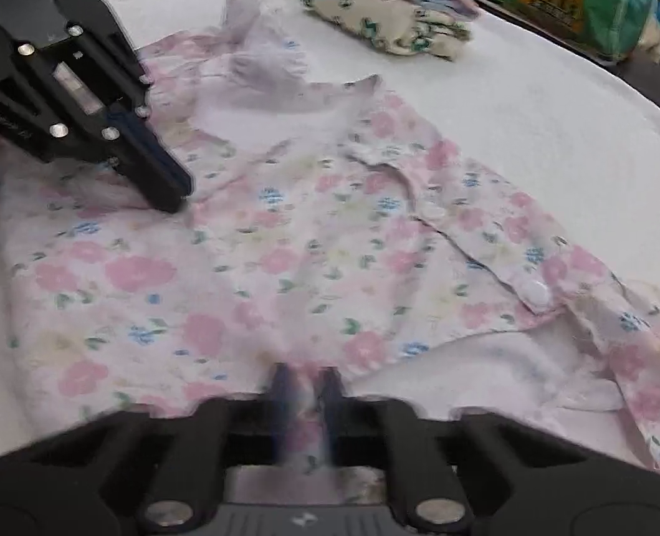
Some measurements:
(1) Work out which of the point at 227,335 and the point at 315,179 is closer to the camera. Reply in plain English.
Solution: It looks like the point at 227,335 is nearer.
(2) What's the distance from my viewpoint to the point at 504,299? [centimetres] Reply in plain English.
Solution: That's 20.9 centimetres.
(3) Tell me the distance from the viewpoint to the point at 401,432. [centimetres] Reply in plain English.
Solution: 8.3 centimetres or so.
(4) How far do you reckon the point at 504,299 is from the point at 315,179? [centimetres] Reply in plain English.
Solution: Estimated: 11.9 centimetres.
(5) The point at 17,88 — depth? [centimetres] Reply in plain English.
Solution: Somewhere near 15.6 centimetres.
